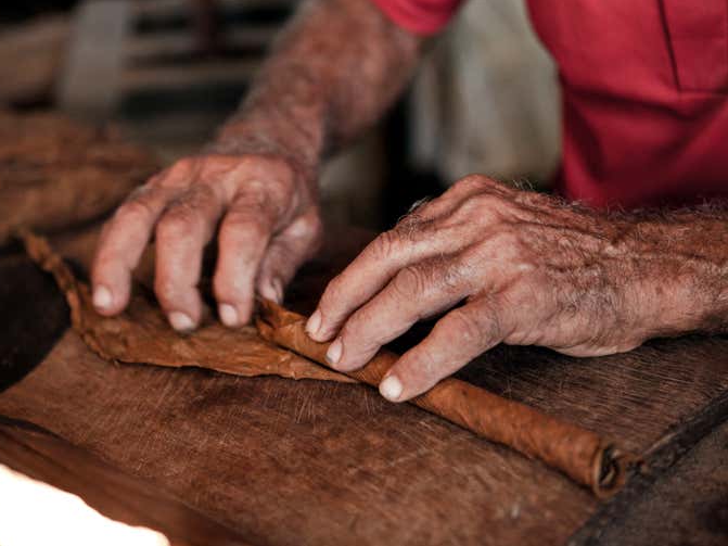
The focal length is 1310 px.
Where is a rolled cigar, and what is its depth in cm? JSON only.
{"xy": [477, 410], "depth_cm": 57.7}
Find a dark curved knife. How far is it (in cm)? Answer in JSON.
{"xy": [3, 333], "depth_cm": 70.0}
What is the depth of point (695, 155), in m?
0.726
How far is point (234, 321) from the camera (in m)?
0.668
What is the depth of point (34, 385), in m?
0.653
